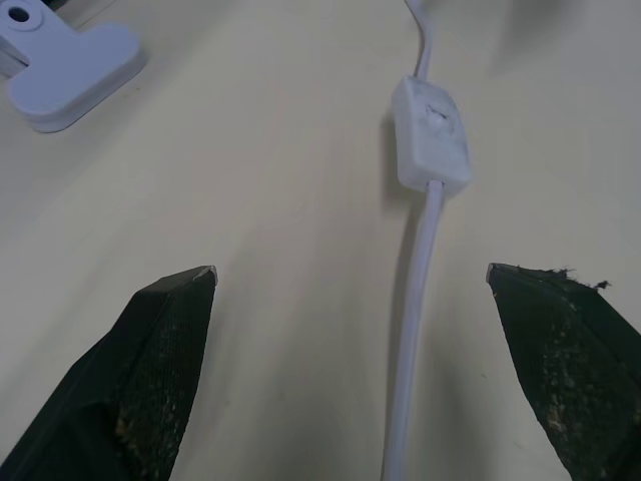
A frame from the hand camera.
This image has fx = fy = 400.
The distance between the lens and the spot at pixel column 428, row 190 is 15 centimeters.
From the lens, the spot at pixel column 288, row 242 is about 16 centimeters away.
The spot at pixel column 317, row 439 and the spot at pixel column 427, row 402 are 4 centimeters apart.
Comparing the spot at pixel column 427, row 402 with the spot at pixel column 164, row 400, the object at greater depth is the spot at pixel column 427, row 402.
As far as I can tell, the spot at pixel column 317, row 439 is 12 centimeters from the camera.
The depth at the spot at pixel column 283, row 422 is 13 centimeters.
The actual distance between the spot at pixel column 164, row 400 and the spot at pixel column 283, row 422 is close to 7 centimeters.
